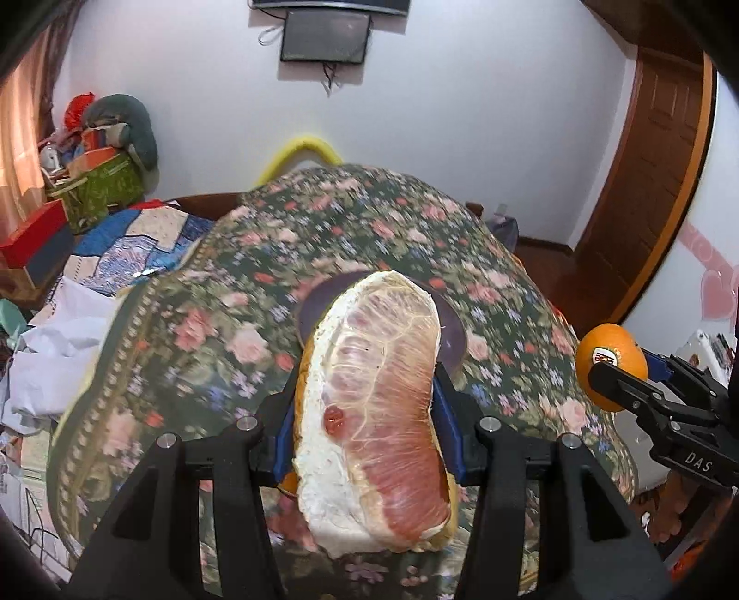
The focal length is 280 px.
Prompt: Which is the far one, pixel (550, 227) or pixel (196, 169)?
Response: pixel (550, 227)

Prompt: Distance, pixel (495, 162) to pixel (520, 230) in m? Roughly is fine. Digits only.
Response: 0.6

Prompt: What's the camera's distance to pixel (270, 107) in m? Roughly is fine. Digits only.
Response: 1.1

Prompt: Can you tell me whether pixel (548, 252) or pixel (418, 360) is closer to the camera?
Response: pixel (418, 360)

